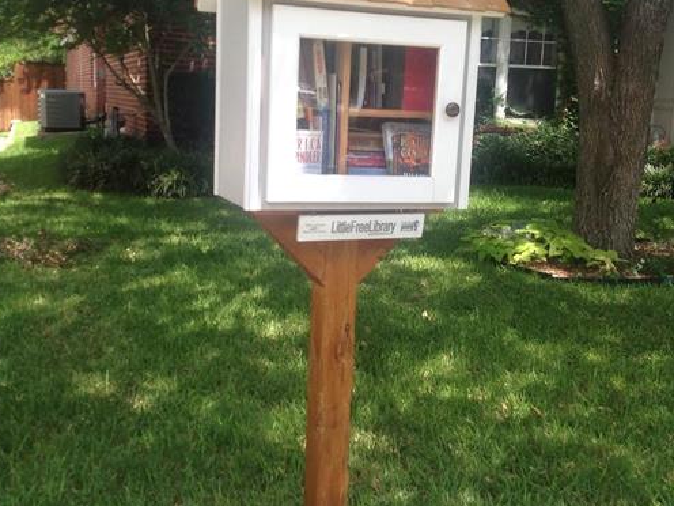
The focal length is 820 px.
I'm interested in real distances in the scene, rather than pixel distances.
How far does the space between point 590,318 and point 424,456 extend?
2194mm

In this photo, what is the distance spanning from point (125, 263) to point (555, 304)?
326 cm

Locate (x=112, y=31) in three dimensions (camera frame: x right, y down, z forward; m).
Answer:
(-2.78, -2.73, 10.03)

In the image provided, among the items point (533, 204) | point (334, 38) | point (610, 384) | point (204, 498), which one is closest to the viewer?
point (334, 38)

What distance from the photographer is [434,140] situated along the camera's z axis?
2.44 m

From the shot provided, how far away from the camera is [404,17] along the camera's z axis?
7.58 feet

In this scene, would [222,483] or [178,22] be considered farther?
[178,22]

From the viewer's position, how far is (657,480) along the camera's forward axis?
3.27m

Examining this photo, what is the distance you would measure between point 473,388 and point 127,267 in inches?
125

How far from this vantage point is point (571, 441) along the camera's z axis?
3.59 meters

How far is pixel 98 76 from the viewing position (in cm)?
1835

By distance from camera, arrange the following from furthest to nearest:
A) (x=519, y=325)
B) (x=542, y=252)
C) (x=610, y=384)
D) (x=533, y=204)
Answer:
(x=533, y=204) → (x=542, y=252) → (x=519, y=325) → (x=610, y=384)

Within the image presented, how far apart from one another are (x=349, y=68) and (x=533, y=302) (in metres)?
3.52

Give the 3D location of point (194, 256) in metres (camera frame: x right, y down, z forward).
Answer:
(-1.14, 0.03, 6.59)

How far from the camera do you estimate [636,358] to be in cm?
455

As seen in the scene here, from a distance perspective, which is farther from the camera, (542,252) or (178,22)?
(178,22)

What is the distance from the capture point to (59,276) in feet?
19.7

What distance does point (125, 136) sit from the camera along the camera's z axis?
12.3 m

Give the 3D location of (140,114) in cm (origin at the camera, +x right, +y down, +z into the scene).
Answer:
(-306, -215, 1268)

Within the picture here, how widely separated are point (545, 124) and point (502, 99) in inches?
43.7

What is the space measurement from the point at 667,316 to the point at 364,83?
363 centimetres

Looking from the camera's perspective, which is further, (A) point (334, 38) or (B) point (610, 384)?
(B) point (610, 384)

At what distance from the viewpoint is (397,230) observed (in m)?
2.49
